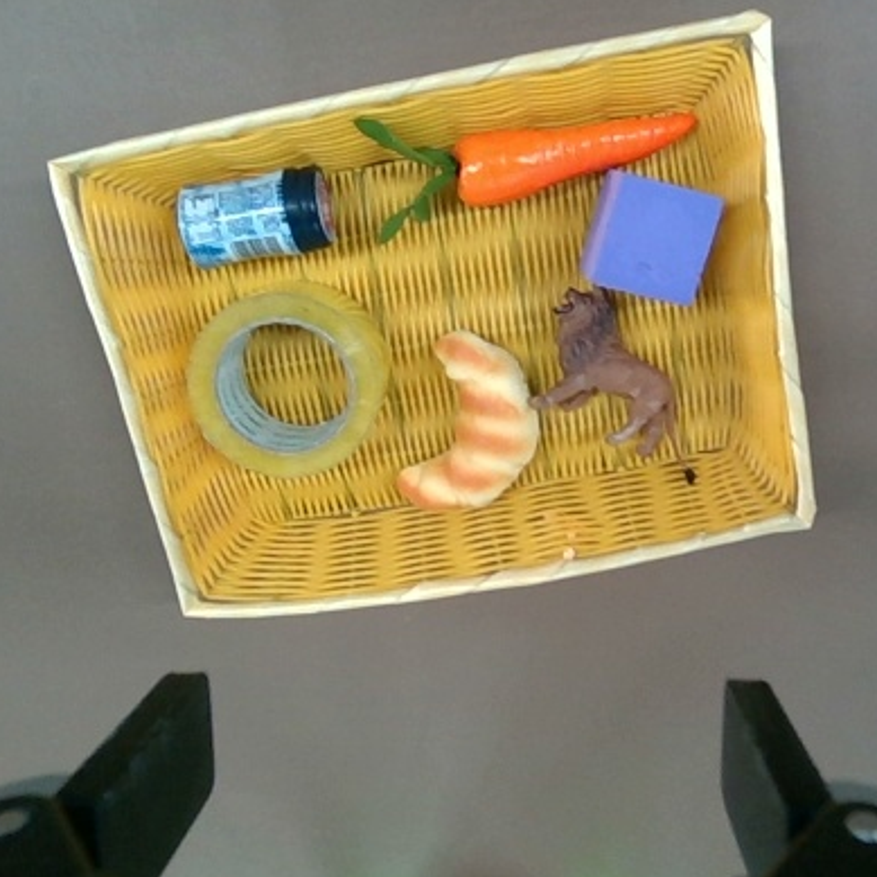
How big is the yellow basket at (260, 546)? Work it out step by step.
True size ≈ 36.9 cm
Edges: (123, 404), (785, 266)
Size in the image = √((785 - 123)² + (404 - 266)²) = 676 px
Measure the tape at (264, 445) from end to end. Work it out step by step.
True size ≈ 11.9 cm
Edges: (192, 412), (387, 354)
Size in the image = √((387 - 192)² + (412 - 354)²) = 203 px
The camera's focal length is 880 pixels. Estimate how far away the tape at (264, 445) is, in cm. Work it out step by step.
Depth = focal length × true size / size in the image = 880 × 11.9 / 203 = 51.6 cm
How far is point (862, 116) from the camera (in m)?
0.499
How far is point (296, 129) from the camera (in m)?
0.452
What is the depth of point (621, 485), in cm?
53.6
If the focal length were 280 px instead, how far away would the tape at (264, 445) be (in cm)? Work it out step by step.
Depth = focal length × true size / size in the image = 280 × 11.9 / 203 = 16.4 cm
